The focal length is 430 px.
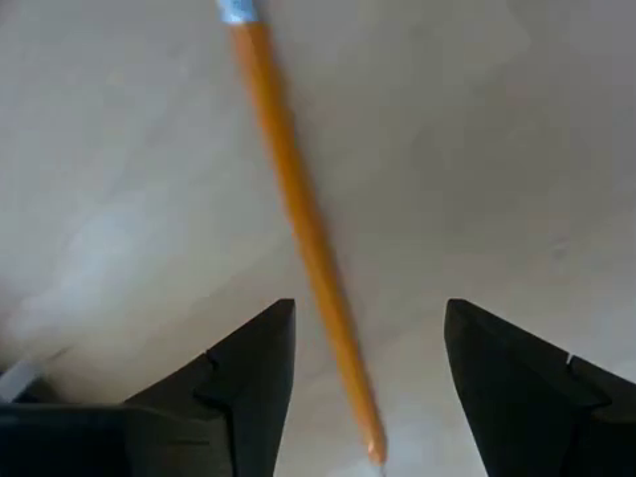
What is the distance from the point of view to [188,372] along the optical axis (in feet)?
0.215

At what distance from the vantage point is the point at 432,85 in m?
0.098

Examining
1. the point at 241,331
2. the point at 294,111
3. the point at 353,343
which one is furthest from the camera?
the point at 353,343

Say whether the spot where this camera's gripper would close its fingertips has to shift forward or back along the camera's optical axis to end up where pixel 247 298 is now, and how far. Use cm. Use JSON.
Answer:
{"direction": "forward", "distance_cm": 2.5}

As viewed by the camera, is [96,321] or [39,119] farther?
[96,321]

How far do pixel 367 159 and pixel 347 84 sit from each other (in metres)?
0.019

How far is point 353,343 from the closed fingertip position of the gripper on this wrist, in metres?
0.030

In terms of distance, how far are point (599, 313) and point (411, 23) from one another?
94 mm

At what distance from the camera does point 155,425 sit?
36 millimetres

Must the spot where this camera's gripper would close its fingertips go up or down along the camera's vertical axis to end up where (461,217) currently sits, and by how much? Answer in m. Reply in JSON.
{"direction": "up", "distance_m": 0.026}

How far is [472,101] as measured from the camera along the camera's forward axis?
9.9 cm

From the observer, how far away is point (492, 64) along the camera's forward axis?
3.72 inches

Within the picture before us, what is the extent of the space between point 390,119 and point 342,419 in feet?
0.351

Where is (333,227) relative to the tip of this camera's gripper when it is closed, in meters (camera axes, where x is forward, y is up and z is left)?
(0.009, 0.023, 0.006)

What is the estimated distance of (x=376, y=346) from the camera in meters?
0.136

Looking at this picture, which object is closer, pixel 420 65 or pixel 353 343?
pixel 420 65

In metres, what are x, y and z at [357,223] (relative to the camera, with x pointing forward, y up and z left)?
(0.117, 0.004, -0.011)

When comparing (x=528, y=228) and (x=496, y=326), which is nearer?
(x=496, y=326)

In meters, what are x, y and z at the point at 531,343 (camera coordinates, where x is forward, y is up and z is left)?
(0.077, -0.019, -0.039)

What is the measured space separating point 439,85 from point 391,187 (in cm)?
2.7

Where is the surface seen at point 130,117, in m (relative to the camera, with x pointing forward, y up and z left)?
(0.112, 0.032, 0.049)

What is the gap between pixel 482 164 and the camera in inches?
4.14

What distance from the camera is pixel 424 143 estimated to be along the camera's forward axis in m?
0.105

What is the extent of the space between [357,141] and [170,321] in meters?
0.087

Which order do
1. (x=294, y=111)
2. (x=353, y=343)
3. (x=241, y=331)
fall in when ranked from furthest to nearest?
(x=353, y=343)
(x=294, y=111)
(x=241, y=331)

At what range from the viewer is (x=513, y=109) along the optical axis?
0.322 feet

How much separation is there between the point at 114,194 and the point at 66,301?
5.0 centimetres
